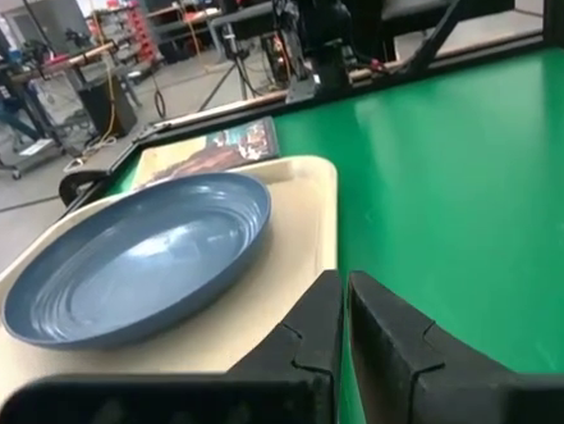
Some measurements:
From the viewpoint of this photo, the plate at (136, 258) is 518 millimeters away.
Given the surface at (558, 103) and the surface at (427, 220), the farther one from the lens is the surface at (558, 103).
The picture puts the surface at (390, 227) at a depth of 440 millimeters.
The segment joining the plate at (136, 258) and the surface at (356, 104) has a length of 507 millimeters.
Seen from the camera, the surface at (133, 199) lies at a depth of 587 millimeters.
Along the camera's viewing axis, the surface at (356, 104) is 803 millimeters out.
